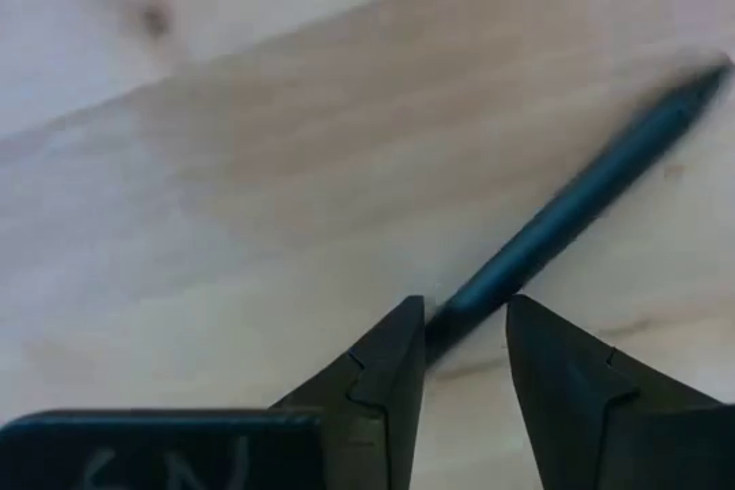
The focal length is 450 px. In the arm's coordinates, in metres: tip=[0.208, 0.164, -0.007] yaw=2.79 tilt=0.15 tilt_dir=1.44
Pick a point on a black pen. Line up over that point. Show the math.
Black pen: pixel (663, 123)
Going straight down, the gripper lands at: (475, 316)
Error right in the image ≈ 0.036 m
Error up in the image ≈ 0.047 m
Image right, in the arm's axes = (cos(yaw), sin(yaw)) = (cos(2.79), sin(2.79)) = (-0.939, 0.344)
Image up, in the arm's axes = (-sin(yaw), cos(yaw)) = (-0.344, -0.939)
Move = error right × image right + error up × image up = 0.036 × (-0.939, 0.344) + 0.047 × (-0.344, -0.939) = (-0.050, -0.032) m
Target = tip + move = (0.208, 0.164) + (-0.050, -0.032) = (0.158, 0.132) m
Distance to move = √((-0.050)² + (-0.032)²) = 0.059 m
Lined up before moving (within 0.02 m)? 0.059 ≥ 0.02, so no
